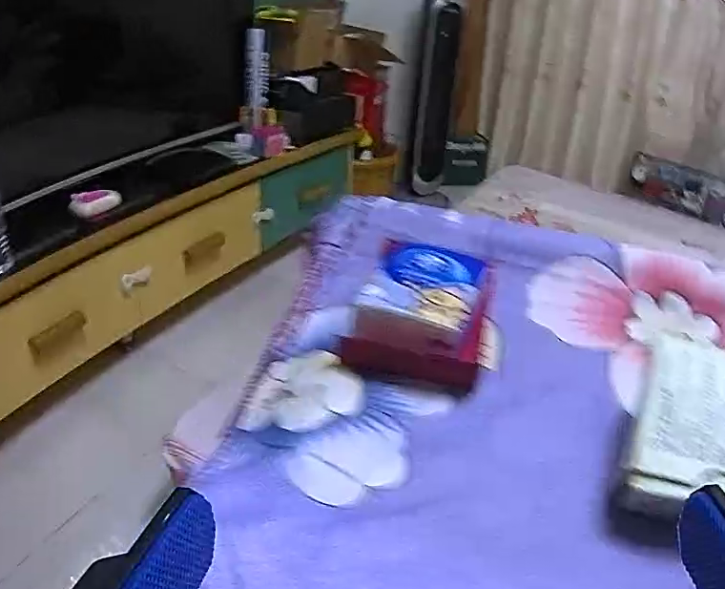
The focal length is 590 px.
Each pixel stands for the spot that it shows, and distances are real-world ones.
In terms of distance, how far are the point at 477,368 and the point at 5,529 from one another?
1.123 metres

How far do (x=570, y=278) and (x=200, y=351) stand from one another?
127.5 centimetres

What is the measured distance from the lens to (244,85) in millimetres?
1819

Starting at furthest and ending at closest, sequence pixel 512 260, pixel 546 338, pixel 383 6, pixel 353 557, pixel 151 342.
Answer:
1. pixel 383 6
2. pixel 151 342
3. pixel 512 260
4. pixel 546 338
5. pixel 353 557

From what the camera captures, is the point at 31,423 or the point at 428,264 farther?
the point at 31,423

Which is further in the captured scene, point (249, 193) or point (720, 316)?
point (249, 193)

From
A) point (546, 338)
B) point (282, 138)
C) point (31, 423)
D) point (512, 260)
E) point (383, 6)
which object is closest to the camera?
point (546, 338)

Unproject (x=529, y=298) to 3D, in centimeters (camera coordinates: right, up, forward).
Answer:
(9.5, -0.2, 32.4)

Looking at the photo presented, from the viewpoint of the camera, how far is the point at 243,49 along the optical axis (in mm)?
1792

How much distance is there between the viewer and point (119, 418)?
1.246 m

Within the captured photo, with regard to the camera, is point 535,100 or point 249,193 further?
point 535,100

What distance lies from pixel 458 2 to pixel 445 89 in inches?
14.40

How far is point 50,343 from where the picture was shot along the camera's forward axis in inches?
46.77

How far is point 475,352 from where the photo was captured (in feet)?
0.840

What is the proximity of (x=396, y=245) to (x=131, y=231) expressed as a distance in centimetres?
114.4

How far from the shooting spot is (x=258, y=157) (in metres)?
1.692

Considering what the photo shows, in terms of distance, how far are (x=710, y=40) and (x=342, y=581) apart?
9.164ft

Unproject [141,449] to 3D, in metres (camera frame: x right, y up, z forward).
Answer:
(-0.480, -0.319, 1.165)

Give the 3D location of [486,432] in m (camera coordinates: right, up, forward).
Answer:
(0.051, -0.057, 0.234)

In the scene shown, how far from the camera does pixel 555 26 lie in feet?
7.911

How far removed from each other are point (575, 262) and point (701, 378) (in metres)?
0.149

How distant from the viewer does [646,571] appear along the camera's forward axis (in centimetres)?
17.0

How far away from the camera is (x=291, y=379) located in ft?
0.851
